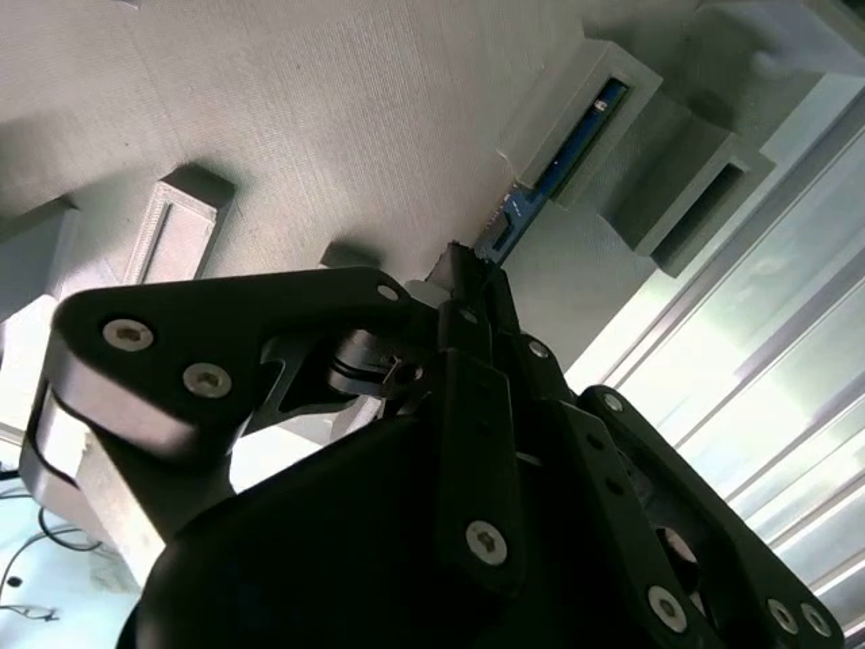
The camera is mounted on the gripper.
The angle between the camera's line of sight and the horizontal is 58°.
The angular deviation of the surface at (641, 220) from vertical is 0°.
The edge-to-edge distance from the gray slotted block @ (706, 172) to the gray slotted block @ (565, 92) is 2.0 centimetres.
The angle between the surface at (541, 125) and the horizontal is 88°.
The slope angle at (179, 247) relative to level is 1°.
